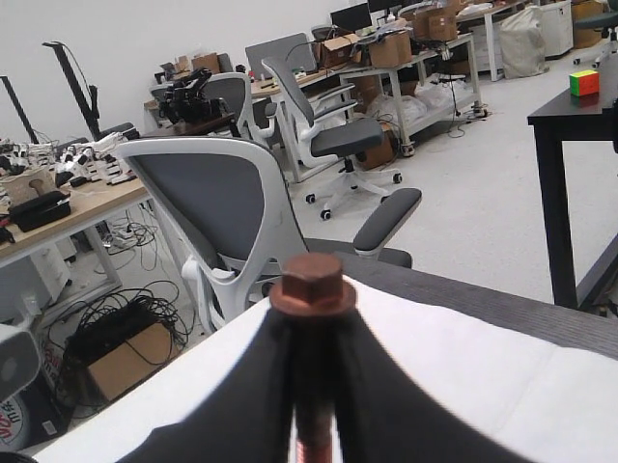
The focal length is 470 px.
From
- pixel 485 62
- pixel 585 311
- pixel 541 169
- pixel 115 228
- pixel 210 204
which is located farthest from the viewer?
pixel 485 62

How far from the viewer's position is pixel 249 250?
1.147 metres

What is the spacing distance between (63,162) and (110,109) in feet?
8.906

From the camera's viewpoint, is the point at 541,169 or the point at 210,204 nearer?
the point at 210,204

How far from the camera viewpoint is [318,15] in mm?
5626

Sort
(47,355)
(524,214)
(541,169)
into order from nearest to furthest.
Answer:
(541,169)
(47,355)
(524,214)

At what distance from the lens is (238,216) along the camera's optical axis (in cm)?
108.1

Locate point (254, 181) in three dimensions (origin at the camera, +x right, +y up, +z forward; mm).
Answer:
(-112, 55, 958)

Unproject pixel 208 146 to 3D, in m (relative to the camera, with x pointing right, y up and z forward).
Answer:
(-0.200, 0.124, 0.932)

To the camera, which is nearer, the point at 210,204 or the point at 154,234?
the point at 210,204

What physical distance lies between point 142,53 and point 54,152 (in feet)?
7.300

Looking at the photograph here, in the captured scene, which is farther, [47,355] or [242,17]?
[242,17]

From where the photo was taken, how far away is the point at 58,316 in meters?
2.521

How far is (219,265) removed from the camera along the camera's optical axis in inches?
49.94

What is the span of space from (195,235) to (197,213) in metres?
0.077

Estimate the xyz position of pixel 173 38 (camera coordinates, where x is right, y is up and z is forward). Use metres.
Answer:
(-1.313, 1.651, 4.595)

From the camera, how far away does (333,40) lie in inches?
137.55

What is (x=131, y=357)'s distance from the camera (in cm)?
179.1

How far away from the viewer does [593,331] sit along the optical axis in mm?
513

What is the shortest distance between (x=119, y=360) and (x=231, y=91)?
1747mm

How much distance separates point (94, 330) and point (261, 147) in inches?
54.32

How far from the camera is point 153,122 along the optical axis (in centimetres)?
459.6

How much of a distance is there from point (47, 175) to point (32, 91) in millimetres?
2681
